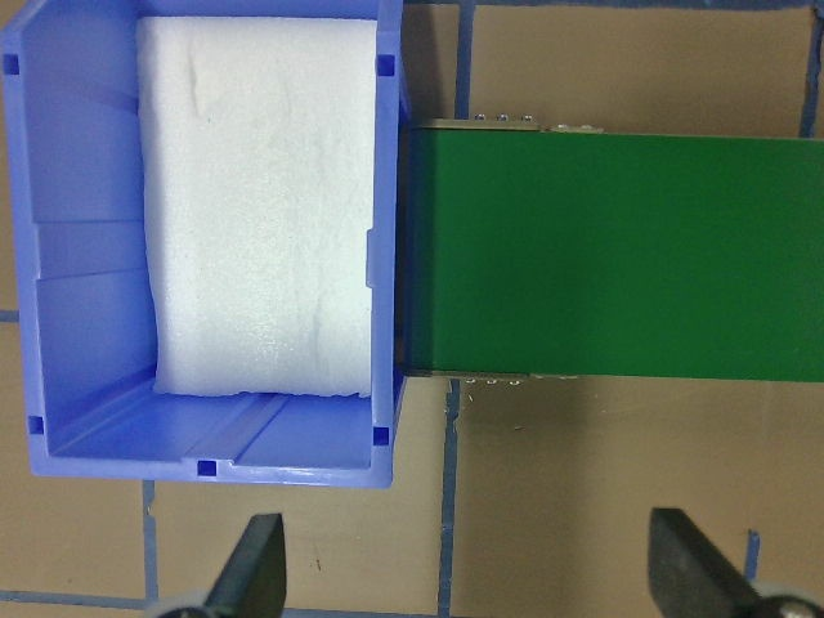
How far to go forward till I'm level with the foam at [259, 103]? 25.5cm
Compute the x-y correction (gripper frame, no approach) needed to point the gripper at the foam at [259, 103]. 11.6cm to the left, then 17.0cm up
